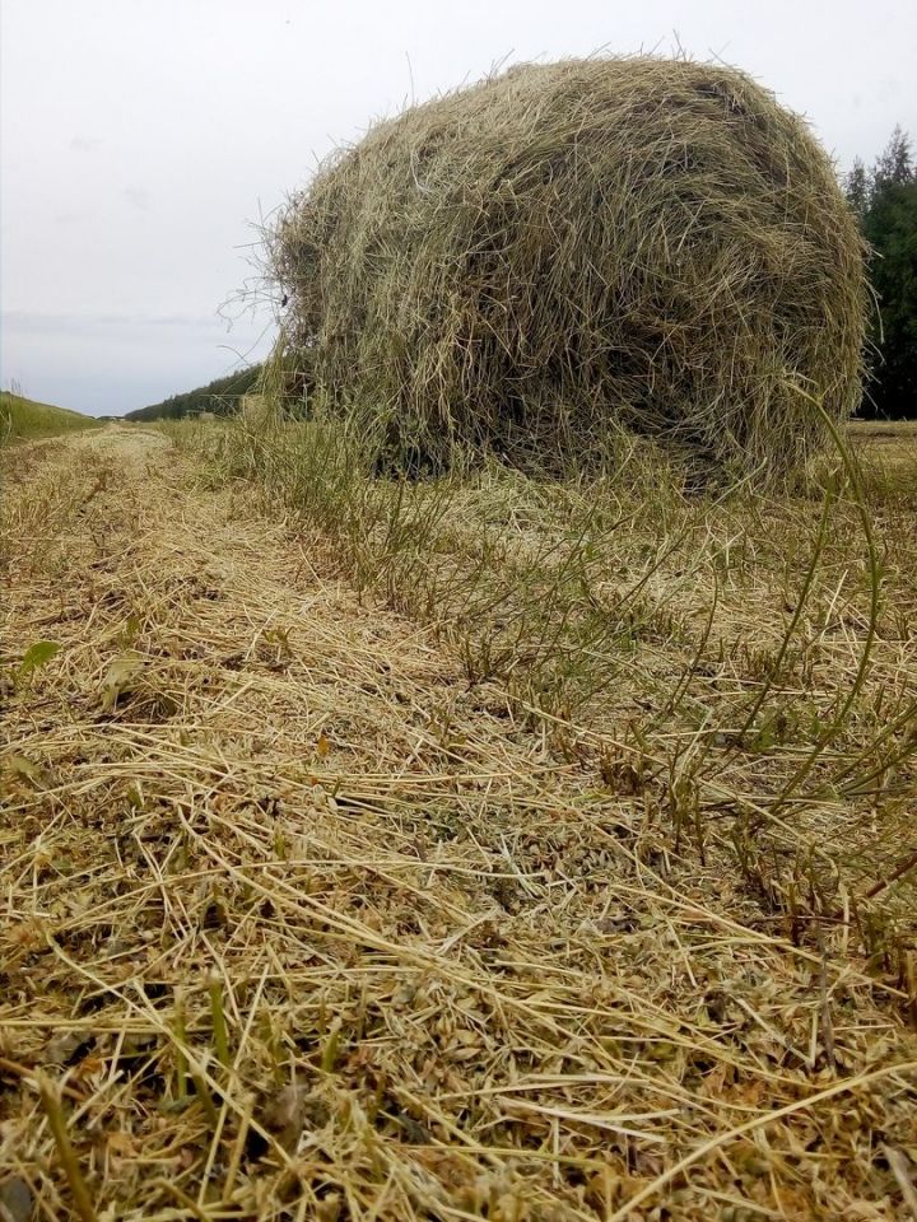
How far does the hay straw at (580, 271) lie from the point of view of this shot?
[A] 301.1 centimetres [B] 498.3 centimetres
[A]
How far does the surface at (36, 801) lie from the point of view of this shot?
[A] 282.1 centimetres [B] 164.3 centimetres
[B]
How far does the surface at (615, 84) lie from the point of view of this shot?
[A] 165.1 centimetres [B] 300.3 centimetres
[B]
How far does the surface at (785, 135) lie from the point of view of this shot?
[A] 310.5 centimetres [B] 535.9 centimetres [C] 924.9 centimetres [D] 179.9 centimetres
[A]
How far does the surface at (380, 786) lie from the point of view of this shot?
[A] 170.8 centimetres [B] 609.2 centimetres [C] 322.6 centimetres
[A]
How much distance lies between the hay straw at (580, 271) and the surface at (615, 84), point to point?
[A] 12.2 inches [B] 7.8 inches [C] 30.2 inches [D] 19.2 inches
[D]
